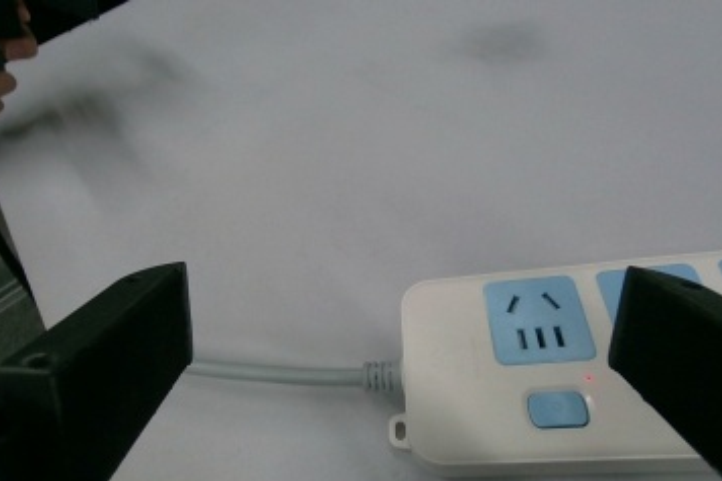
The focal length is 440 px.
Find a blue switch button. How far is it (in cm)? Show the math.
Pixel: (556, 406)
Opposite edges: (528, 409), (587, 409)
Size in pixels = 587 − 528 = 59 px
True size ≈ 1.8 cm
Depth = focal length × true size ÷ size in pixels = 440 × 1.8 ÷ 59 = 13.4 cm
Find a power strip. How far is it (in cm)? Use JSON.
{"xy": [524, 408], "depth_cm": 14.7}
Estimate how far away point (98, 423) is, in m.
0.062
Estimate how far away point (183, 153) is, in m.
0.322
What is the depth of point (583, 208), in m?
0.220
